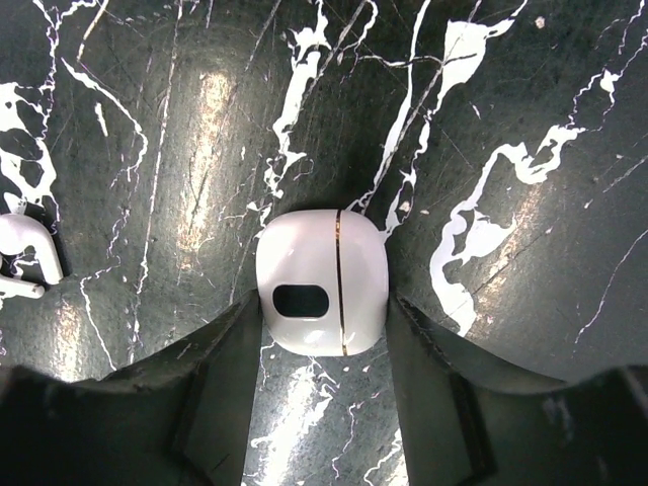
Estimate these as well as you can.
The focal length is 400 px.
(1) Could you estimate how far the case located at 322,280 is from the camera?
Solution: It's roughly 0.130 metres from the lens.
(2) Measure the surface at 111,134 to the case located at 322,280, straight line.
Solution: Best guess: 0.092 metres.
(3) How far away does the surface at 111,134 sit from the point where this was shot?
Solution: 0.141 metres or so.
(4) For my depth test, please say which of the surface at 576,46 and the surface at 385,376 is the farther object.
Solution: Farther: the surface at 385,376
